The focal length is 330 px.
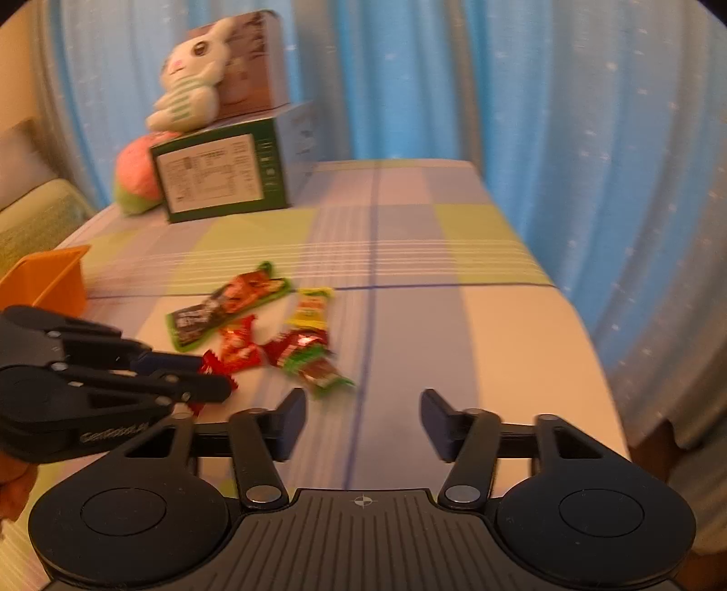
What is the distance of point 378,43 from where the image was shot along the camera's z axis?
20.75 inches

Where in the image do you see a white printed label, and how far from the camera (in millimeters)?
(218, 180), 409 millimeters

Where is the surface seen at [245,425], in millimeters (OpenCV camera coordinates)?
(-32, 30, 86)

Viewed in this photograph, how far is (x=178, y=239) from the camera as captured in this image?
40.6 centimetres

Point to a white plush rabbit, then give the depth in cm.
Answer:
(191, 86), 35.0 cm

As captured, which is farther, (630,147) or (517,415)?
(630,147)

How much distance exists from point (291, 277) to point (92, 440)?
9.32 inches

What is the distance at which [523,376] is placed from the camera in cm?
21.0

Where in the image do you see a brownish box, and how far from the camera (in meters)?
(255,68), 0.416 meters

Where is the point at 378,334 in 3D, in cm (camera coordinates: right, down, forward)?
(1.2, 1.5, 25.1)

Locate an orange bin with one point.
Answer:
[49, 282]

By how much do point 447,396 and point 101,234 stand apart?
0.63 meters

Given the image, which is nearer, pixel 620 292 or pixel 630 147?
pixel 630 147

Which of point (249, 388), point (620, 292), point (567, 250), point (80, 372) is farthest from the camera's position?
point (620, 292)

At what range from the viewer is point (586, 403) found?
18.5 cm

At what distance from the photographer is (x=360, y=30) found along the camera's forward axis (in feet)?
1.60

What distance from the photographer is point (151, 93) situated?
2.267 ft

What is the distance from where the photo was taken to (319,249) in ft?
1.13

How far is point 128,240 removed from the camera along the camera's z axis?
17.06 inches

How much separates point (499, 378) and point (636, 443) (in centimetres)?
106.9

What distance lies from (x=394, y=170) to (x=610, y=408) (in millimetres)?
480
